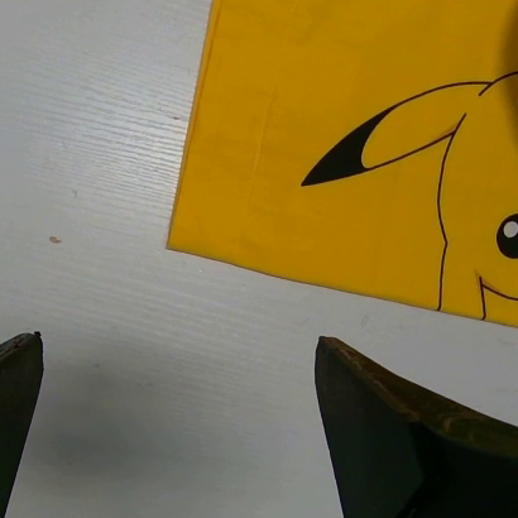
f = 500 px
Are my fingertips within 15 centimeters of the yellow cartoon-printed cloth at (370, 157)?
No
